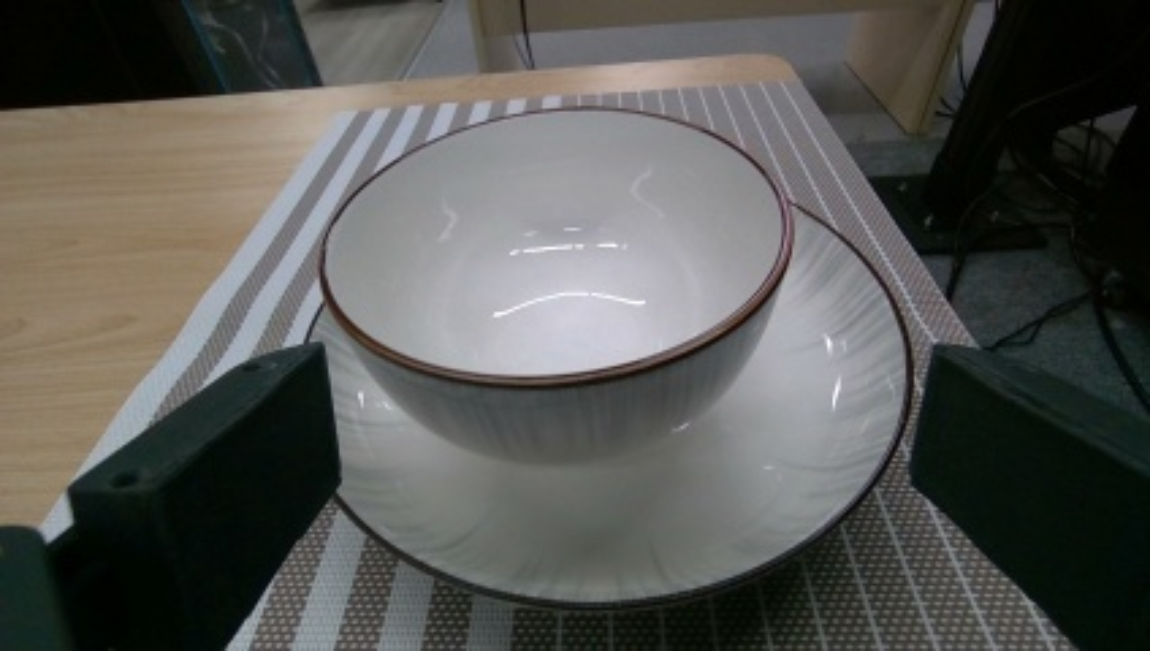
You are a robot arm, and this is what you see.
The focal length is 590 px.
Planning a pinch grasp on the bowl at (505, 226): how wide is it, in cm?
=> 10.3cm
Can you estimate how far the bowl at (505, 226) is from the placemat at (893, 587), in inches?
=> 6.0in
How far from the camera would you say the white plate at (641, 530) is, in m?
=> 0.158m
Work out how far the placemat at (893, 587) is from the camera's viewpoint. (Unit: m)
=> 0.149m
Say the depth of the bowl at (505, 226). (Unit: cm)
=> 19.9cm
